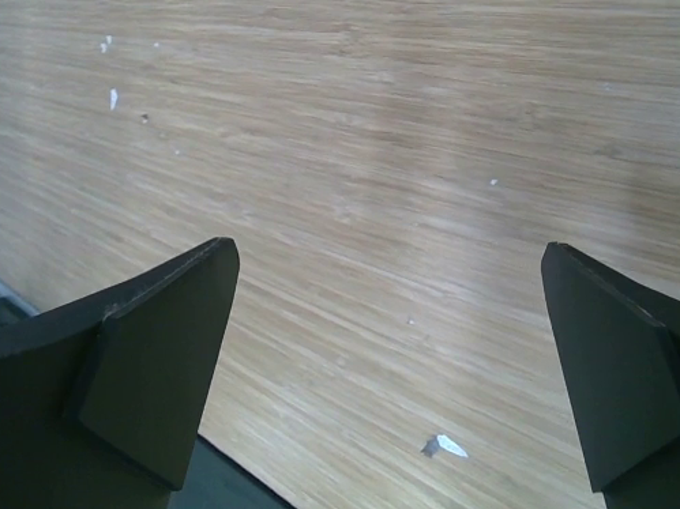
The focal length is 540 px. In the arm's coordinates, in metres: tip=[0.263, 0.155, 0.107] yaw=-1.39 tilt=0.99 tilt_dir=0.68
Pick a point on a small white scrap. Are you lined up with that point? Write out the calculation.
Small white scrap: pixel (446, 442)
Going straight down, the gripper lands at: (519, 225)
Gap right in the picture ≈ -0.037 m
Gap up in the picture ≈ -0.108 m
Picture right, in the arm's axes = (cos(yaw), sin(yaw)) = (cos(-1.39), sin(-1.39)) = (0.180, -0.984)
Picture up, in the arm's axes = (-sin(yaw), cos(yaw)) = (0.984, 0.180)
Move = gap right × picture right + gap up × picture up = -0.037 × (0.180, -0.984) + (-0.108) × (0.984, 0.180) = (-0.113, 0.017) m
New position = tip + move = (0.263, 0.155) + (-0.113, 0.017) = (0.150, 0.172) m
Length of the move = √((-0.113)² + 0.017²) = 0.114 m
Lined up (within 0.02 m)? 0.114 ≥ 0.02, so no
